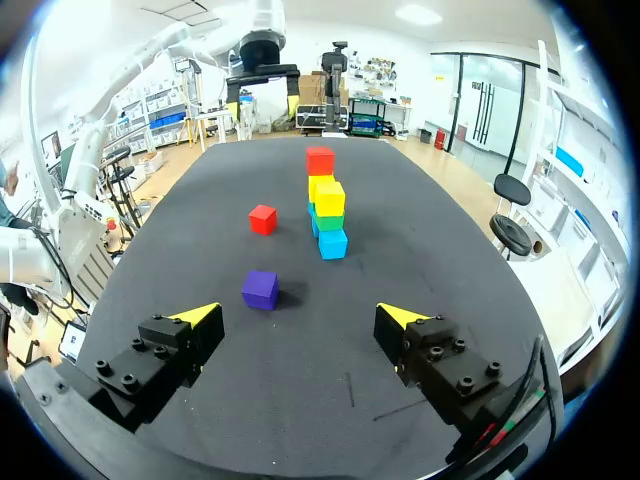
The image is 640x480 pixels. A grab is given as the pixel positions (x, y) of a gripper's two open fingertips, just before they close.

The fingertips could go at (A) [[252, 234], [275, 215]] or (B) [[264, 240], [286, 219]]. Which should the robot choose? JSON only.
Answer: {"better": "A", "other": "blocked"}

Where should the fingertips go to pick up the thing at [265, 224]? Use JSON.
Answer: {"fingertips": [[245, 230], [279, 217]]}

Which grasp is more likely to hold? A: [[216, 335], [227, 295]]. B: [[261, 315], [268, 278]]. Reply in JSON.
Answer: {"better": "B", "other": "misses"}

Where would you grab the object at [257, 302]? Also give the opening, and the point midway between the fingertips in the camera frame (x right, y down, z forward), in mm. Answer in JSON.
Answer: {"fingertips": [[239, 291], [286, 298]], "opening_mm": 53, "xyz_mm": [-47, 68, 219]}

